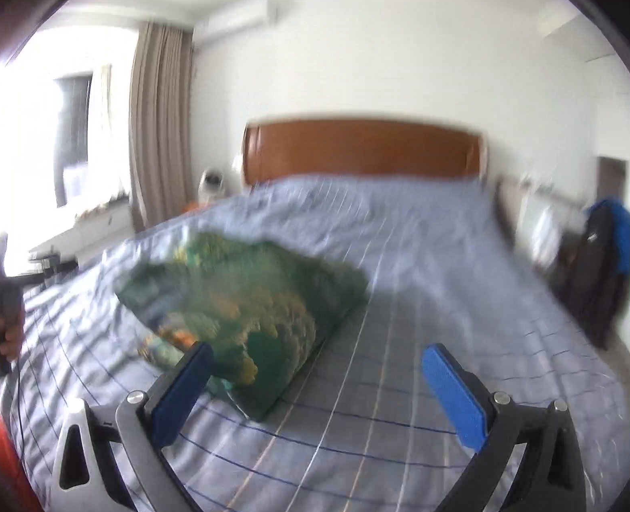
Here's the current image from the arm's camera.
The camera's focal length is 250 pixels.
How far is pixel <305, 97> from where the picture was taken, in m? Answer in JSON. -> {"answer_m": 1.630}
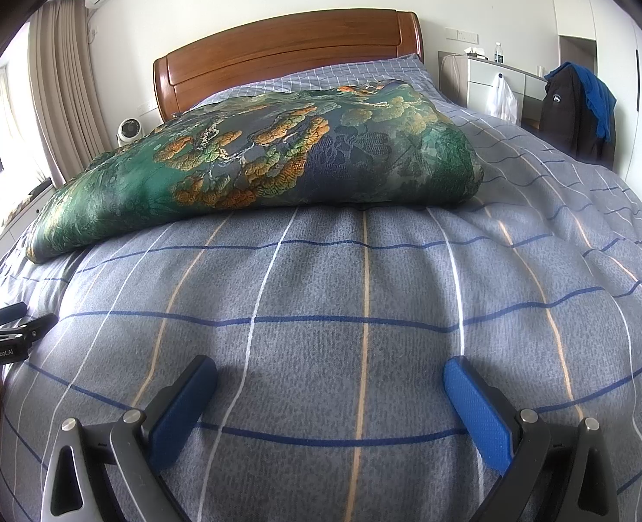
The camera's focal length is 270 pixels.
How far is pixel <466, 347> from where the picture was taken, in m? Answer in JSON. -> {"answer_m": 0.096}
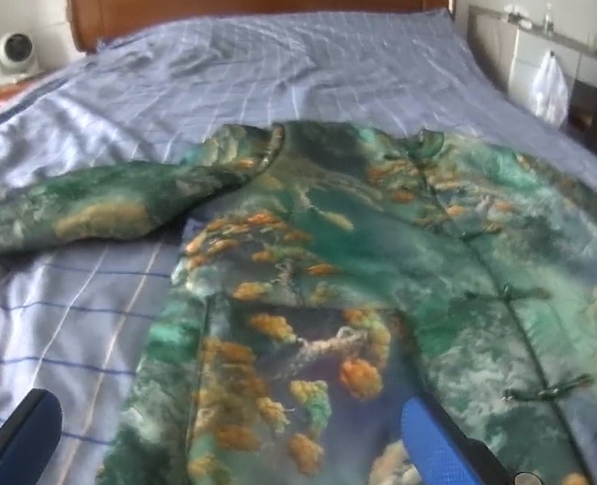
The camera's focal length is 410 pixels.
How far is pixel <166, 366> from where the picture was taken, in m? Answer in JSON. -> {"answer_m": 0.218}
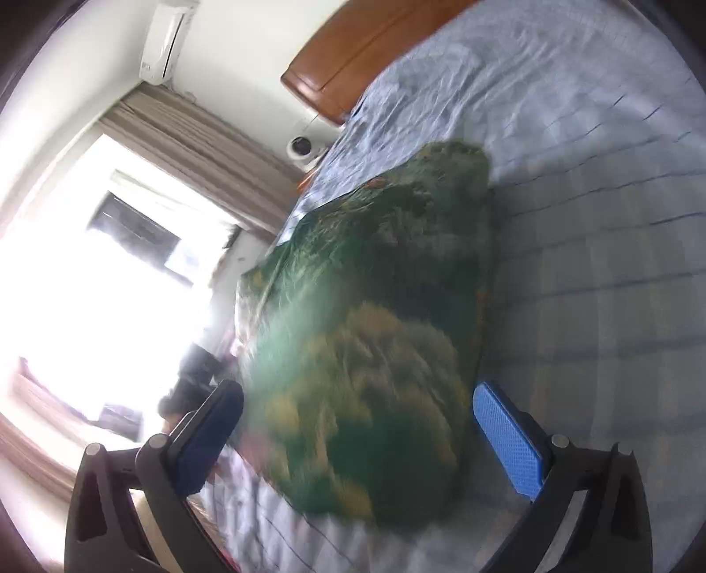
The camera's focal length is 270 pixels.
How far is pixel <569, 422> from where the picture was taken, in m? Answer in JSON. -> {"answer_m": 0.103}
